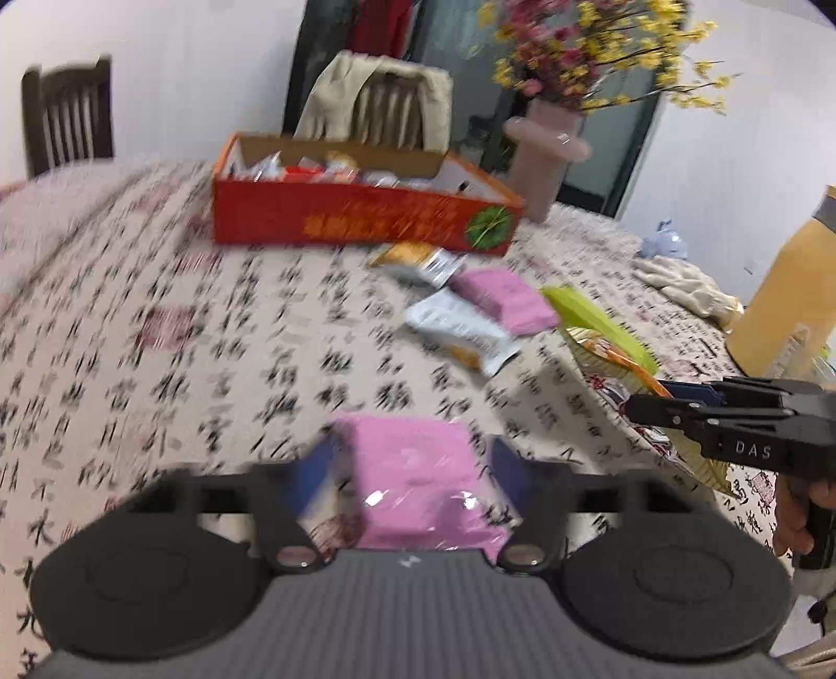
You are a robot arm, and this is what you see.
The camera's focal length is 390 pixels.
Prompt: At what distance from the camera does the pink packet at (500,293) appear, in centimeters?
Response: 32 cm.

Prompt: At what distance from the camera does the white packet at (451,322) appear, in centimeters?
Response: 28 cm.

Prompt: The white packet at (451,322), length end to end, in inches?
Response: 3 in.

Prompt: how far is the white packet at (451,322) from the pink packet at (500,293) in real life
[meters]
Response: 0.07 m.

